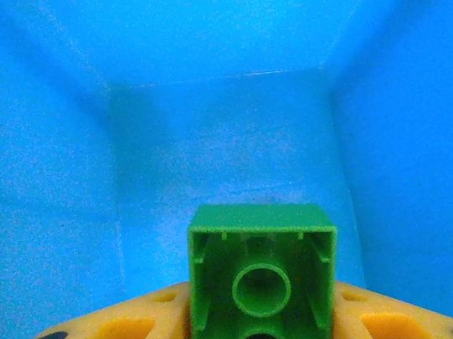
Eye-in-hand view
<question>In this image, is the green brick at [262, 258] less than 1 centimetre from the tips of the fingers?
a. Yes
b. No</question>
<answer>b</answer>
